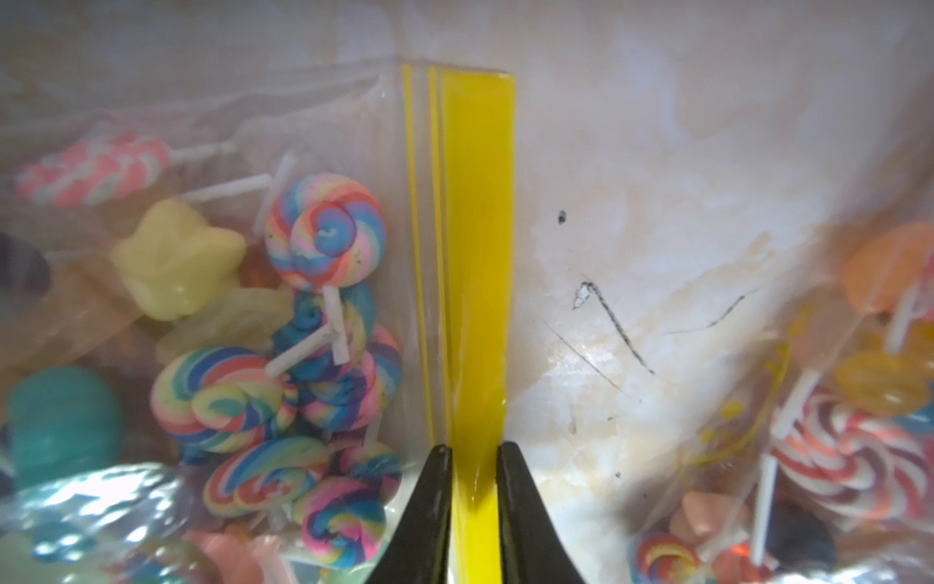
The camera sees the candies located at (324, 238) at a depth of 2.9 in.
To be in line with the candies located at (324, 238), the fingertips should slide 1.3 in left.
Judging by eye, the ziploc bag located at (217, 303) is 2.8 in from the camera.
In the wrist view, the vertical jog that puts the tool tip in line with the candies located at (324, 238) is 2.5 in up.
Judging by the wrist camera, the tool tip reaches alignment with the ziploc bag located at (217, 303) by moving up.
